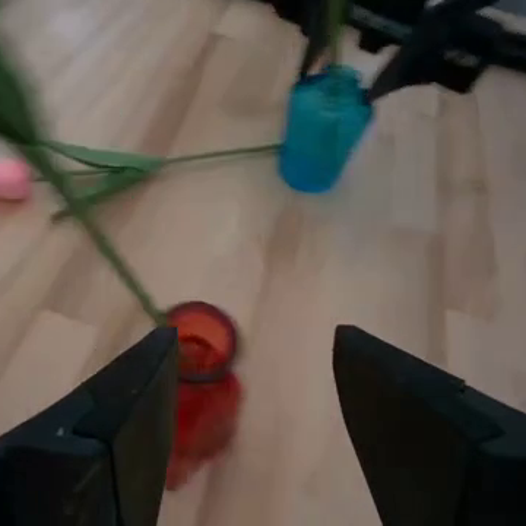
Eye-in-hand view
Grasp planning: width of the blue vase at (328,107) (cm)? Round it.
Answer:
6 centimetres
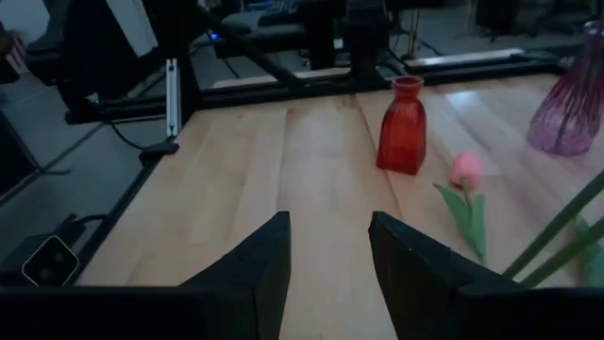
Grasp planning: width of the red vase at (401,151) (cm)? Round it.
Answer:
5 centimetres
